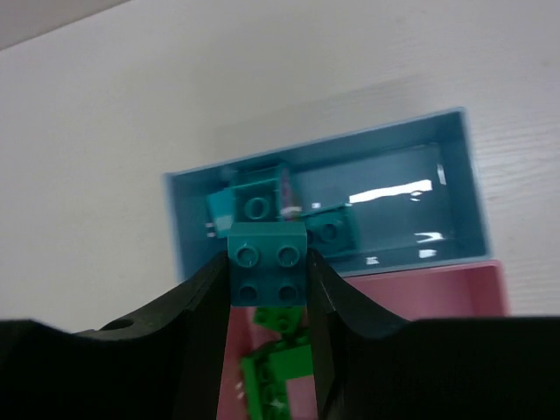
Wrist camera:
Query: How far is point (486, 108) located from point (26, 75) (cm)? Roughly is fine. Say it as you would aloud.
Result: forty-one centimetres
Query: how far apart point (291, 233) and point (446, 157)
Report lengths in cm. Roughly is fine. Say it as you would aloud.
Result: fourteen centimetres
Query: What distance is point (446, 157) from the camera at (cm)? Roughly is fine. Say it as you would aloud.
Result: twenty-two centimetres
Query: How far from the camera would you say point (486, 108) is (cm)? Roughly is fine. Say it as you would aloud.
Result: twenty-three centimetres
Query: What is the distance between the camera and point (75, 157) (cm)? Roughly is fine. Say it as you would aloud.
Result: thirty-two centimetres
Query: Depth comparison between point (117, 236) and point (291, 233): which is farther?
Result: point (117, 236)
Query: Which of point (215, 120) or point (26, 75) is the shorter distance from the camera?
Result: point (215, 120)
Query: Between point (75, 157) and point (117, 236), how far is it (cm)? Roughly is fine. Say it as you would aloud.
Result: nine centimetres
